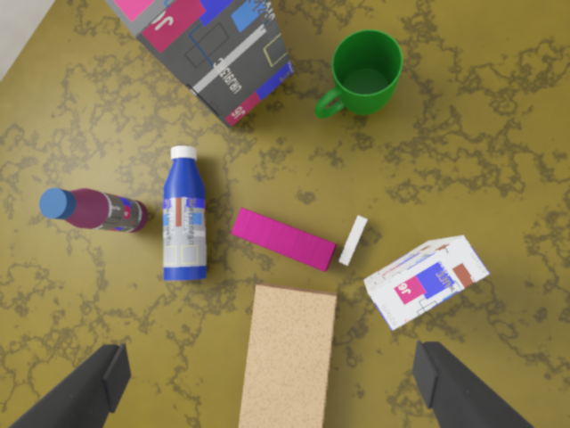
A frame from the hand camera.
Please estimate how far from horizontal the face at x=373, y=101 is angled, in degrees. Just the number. 89
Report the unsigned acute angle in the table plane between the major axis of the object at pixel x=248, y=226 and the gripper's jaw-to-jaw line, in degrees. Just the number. 22
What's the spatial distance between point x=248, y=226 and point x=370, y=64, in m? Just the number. 0.240
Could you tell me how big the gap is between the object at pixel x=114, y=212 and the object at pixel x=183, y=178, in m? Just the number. 0.037
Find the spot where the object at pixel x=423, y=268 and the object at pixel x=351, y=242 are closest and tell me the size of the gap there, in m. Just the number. 0.025
